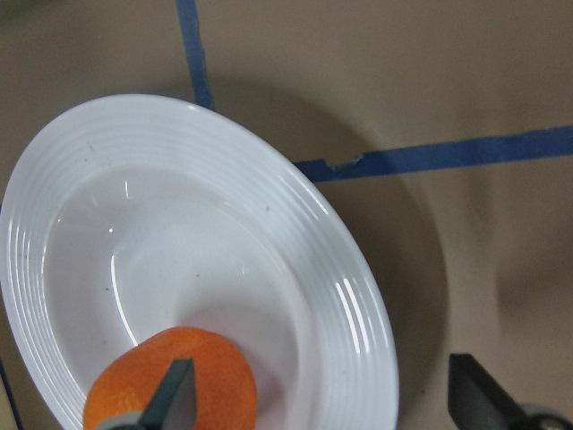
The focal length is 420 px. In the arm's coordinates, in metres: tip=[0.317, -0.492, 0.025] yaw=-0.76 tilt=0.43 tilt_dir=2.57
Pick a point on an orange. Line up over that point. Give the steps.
Orange: pixel (226, 387)
Spot straight below the gripper: (327, 352)
Gap right in the image ≈ -0.042 m
Gap up in the image ≈ -0.019 m
Image right, in the arm's axes = (cos(yaw), sin(yaw)) = (cos(-0.76), sin(-0.76)) = (0.725, -0.689)
Image up, in the arm's axes = (-sin(yaw), cos(yaw)) = (0.689, 0.725)
Move = gap right × image right + gap up × image up = -0.042 × (0.725, -0.689) + (-0.019) × (0.689, 0.725) = (-0.044, 0.015) m
Target = tip + move = (0.317, -0.492) + (-0.044, 0.015) = (0.273, -0.477) m
Length of the move = √((-0.044)² + 0.015²) = 0.046 m
Lined up before moving (within 0.02 m)? 0.046 ≥ 0.02, so no
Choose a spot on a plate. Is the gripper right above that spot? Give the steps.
Plate: pixel (152, 217)
Spot straight below the gripper: (327, 352)
Gap right in the image ≈ -0.092 m
Gap up in the image ≈ 0.049 m
Image right, in the arm's axes = (cos(yaw), sin(yaw)) = (cos(-0.76), sin(-0.76)) = (0.725, -0.689)
Image up, in the arm's axes = (-sin(yaw), cos(yaw)) = (0.689, 0.725)
Move = gap right × image right + gap up × image up = -0.092 × (0.725, -0.689) + 0.049 × (0.689, 0.725) = (-0.033, 0.099) m
Target = tip + move = (0.317, -0.492) + (-0.033, 0.099) = (0.284, -0.393) m
Length of the move = √((-0.033)² + 0.099²) = 0.104 m
Lined up (within 0.02 m)? 0.104 ≥ 0.02, so no
